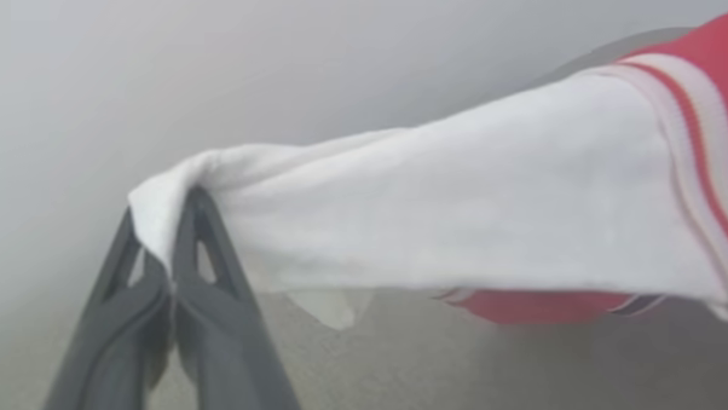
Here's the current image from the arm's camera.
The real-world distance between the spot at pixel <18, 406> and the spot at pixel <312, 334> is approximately 0.21 m.
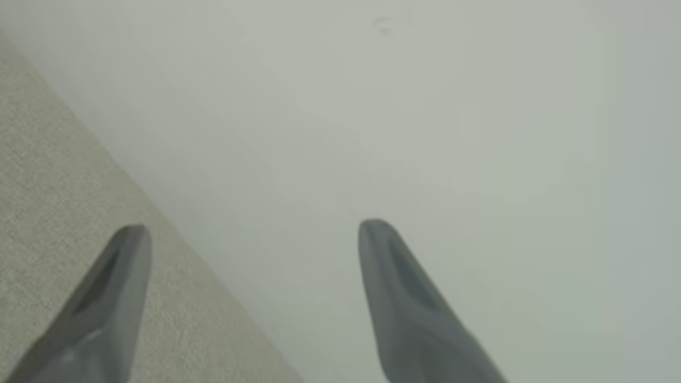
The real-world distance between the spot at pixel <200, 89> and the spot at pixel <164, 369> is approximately 0.34 m.
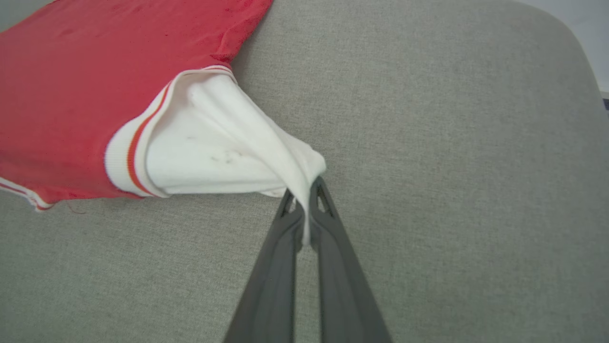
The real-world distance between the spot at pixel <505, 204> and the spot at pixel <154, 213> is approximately 0.28 m.
